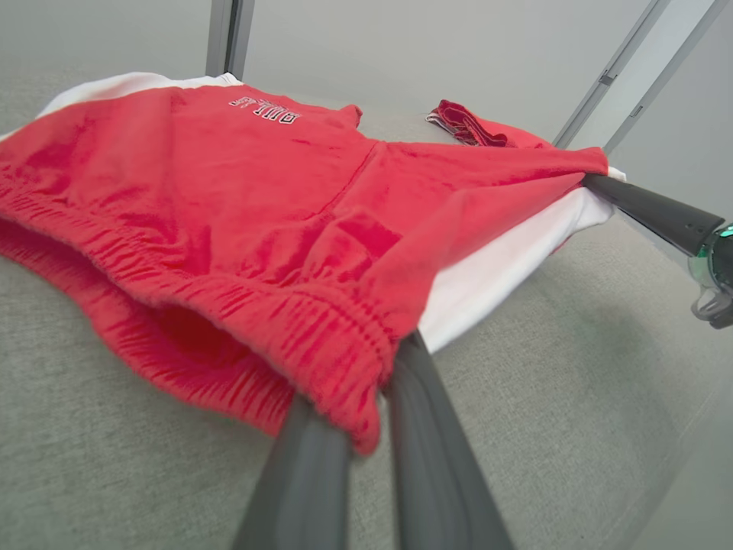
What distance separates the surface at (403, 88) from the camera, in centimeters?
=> 82cm.
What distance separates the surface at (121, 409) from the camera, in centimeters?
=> 14cm.
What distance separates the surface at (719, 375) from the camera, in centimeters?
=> 31cm.
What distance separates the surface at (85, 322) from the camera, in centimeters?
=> 15cm.
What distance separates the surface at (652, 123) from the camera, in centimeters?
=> 114cm.
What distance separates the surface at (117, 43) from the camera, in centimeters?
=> 55cm.
